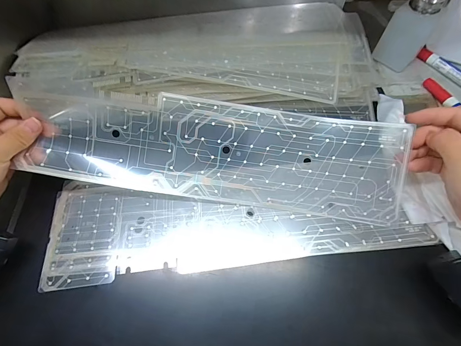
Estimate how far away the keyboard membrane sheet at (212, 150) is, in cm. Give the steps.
Opposite edges: (30, 101), (407, 156)
True size ≈ 42.2 cm
Size in pixels = sqrt((407 - 30)^2 + (156 - 101)^2) = 381 px
Focal length ≈ 270 px
Depth = focal length * true size / size in pixels = 270 * 42.2 / 381 = 29.9 cm
